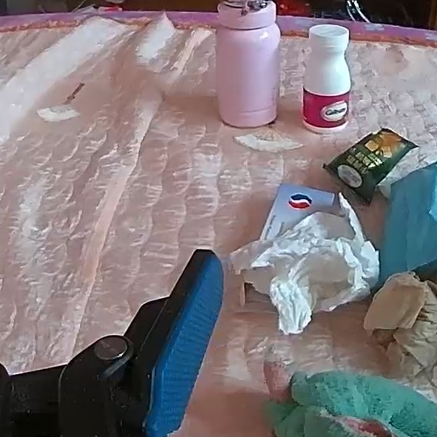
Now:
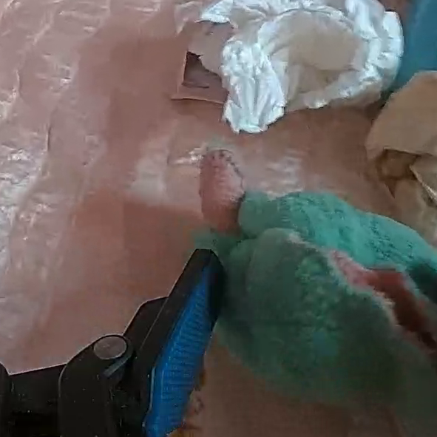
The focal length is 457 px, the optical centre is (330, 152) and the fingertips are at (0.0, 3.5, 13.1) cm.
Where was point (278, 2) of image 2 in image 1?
[297, 246]
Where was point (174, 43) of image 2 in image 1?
[234, 277]
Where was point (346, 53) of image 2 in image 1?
[343, 273]
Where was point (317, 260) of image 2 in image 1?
[337, 425]
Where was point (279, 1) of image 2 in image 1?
[298, 244]
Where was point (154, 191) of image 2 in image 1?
[240, 373]
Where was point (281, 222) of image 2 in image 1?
[315, 401]
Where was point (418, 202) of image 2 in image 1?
[400, 355]
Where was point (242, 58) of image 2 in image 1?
[282, 290]
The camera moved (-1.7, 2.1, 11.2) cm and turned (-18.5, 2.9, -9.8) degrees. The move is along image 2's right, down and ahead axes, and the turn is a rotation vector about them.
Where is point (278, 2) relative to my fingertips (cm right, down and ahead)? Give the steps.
Same point in image 1: (297, 246)
Lens distortion: too large to triangulate
Estimated depth ≈ 16.3 cm
Right of the camera ≈ -1.9 cm
Down from the camera ≈ -5.6 cm
Offset = (right, down, depth) - fingertips = (-1.9, -5.6, 16.3) - (0.0, 3.5, 13.1) = (-1.9, -9.1, 3.2) cm
Would closing now pinch that exact spot? no
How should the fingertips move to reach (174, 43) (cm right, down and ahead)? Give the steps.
Same point in image 1: (234, 277)
Lens distortion: too large to triangulate
Estimated depth ≈ 20.3 cm
Right of the camera ≈ -7.4 cm
Down from the camera ≈ -5.2 cm
Offset = (right, down, depth) - fingertips = (-7.4, -5.2, 20.3) - (0.0, 3.5, 13.1) = (-7.4, -8.7, 7.2) cm
Would closing now pinch that exact spot? no
